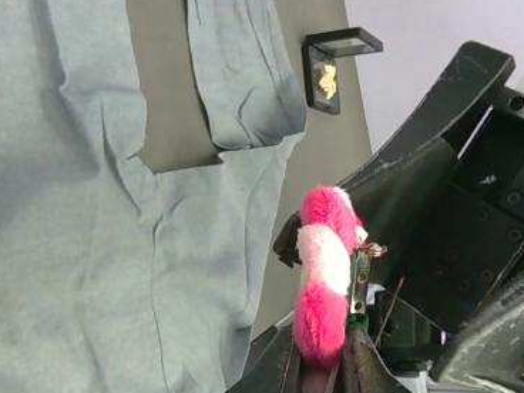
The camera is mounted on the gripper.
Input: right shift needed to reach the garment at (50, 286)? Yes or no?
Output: No.
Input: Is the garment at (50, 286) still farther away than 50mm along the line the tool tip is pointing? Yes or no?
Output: Yes.
